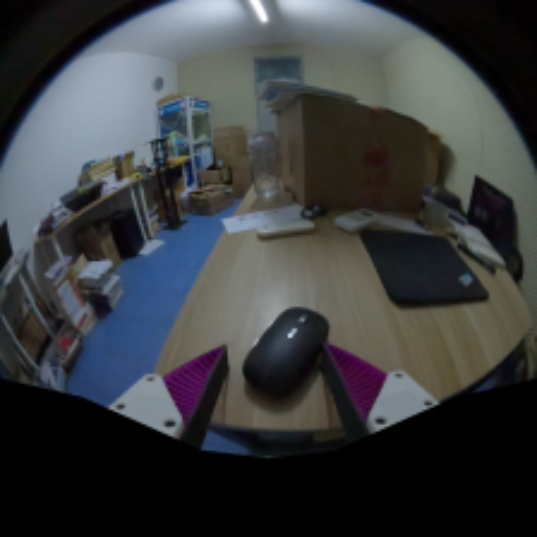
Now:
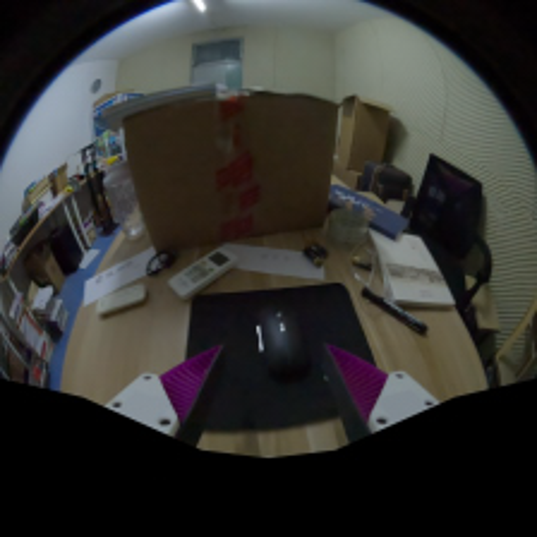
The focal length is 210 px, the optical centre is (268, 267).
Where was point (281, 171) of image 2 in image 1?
[401, 164]
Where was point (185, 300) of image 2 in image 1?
[353, 233]
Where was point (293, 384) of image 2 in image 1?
[446, 278]
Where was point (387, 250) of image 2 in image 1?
[462, 230]
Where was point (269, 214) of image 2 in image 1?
[391, 194]
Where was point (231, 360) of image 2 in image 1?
[407, 263]
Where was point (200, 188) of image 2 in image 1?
[353, 162]
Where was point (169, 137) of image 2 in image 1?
[338, 120]
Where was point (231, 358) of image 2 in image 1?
[406, 262]
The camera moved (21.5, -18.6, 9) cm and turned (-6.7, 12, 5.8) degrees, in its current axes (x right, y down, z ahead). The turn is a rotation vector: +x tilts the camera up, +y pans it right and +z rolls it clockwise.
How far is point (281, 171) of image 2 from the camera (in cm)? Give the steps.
Same point in image 1: (401, 164)
Lens distortion: too large to triangulate
Depth ≈ 37.5 cm
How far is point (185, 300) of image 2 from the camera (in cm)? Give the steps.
Same point in image 1: (353, 233)
Lens distortion: too large to triangulate
Depth ≈ 33.2 cm
